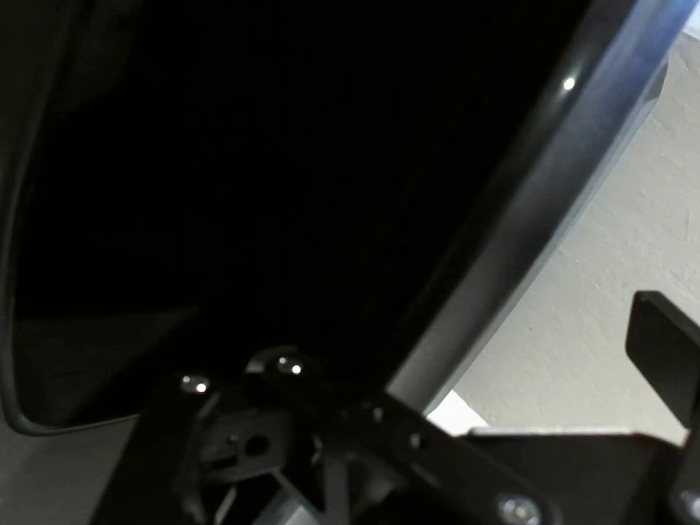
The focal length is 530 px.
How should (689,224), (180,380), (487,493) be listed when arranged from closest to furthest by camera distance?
(487,493)
(180,380)
(689,224)

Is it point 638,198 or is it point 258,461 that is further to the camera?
point 638,198

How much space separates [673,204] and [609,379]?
22.2 cm

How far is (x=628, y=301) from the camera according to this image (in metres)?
0.623

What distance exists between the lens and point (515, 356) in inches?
27.21

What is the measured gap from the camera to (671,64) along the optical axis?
0.605 metres

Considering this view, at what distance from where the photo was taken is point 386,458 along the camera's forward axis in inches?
3.22

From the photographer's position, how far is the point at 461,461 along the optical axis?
0.078m

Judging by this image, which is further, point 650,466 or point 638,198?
point 638,198

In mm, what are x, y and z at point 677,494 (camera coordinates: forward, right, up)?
(69, 44, -31)

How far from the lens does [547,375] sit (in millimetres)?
669

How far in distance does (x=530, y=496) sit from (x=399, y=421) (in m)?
0.026

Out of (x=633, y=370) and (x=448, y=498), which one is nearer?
(x=448, y=498)

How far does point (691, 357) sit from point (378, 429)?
0.278ft

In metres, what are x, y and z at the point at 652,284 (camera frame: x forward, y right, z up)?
(0.610, 0.358, -0.026)

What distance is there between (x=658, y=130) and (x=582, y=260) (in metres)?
0.176

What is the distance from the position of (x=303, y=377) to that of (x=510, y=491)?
5.3 centimetres

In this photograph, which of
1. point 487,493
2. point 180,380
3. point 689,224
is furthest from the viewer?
point 689,224

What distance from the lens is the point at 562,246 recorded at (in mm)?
664

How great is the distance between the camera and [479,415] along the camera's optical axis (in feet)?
2.351

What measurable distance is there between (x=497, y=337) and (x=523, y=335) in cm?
3.6

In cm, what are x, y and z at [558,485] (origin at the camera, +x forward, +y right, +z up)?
(8.2, 3.3, -3.5)

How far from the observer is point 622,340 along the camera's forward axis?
2.048 ft
